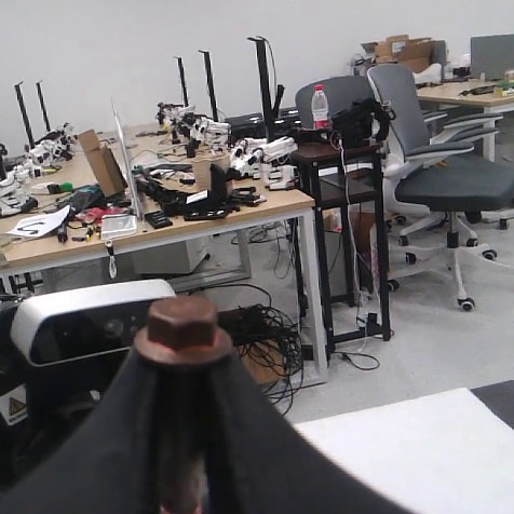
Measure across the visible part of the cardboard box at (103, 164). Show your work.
Real size ≈ 27.5 cm
Opposite edges: (87, 132), (117, 193)
Apparent size = √((117 - 87)² + (193 - 132)²) = 68 px
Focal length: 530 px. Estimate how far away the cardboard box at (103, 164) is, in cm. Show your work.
Distance from the camera = focal length × real size / apparent size = 530 × 27.5 / 68 = 214.3 cm
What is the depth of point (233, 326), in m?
2.141
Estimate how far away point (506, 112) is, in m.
3.182
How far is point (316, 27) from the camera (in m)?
4.324
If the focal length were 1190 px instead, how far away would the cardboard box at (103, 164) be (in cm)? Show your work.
Distance from the camera = focal length × real size / apparent size = 1190 × 27.5 / 68 = 481.2 cm
